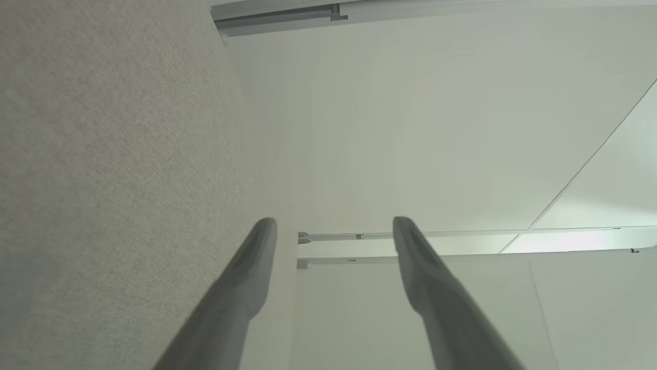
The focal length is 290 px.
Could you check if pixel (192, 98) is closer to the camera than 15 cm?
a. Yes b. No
b.
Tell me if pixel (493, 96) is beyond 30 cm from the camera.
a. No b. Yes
b.
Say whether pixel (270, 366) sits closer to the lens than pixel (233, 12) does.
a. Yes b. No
a.
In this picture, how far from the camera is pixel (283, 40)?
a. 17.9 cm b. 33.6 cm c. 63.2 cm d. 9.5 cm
c.
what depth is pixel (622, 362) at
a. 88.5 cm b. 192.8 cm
a.
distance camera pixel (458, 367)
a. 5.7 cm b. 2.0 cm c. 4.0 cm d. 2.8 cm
a.
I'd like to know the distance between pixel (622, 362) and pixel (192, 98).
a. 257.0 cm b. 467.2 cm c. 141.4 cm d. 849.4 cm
c.
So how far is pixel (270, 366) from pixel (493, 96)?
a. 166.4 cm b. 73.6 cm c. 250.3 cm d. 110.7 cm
b.
